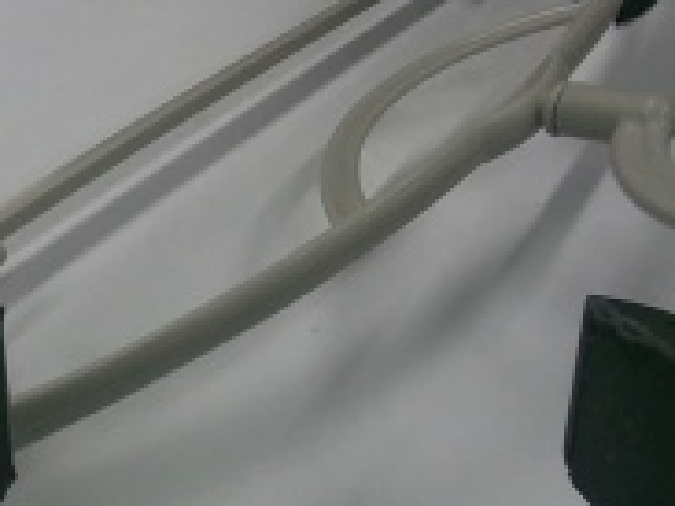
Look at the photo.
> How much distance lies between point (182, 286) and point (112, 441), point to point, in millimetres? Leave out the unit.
52
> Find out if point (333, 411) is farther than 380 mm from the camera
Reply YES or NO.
NO.
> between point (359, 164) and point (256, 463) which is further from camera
point (359, 164)
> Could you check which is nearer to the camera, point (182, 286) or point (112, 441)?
point (112, 441)
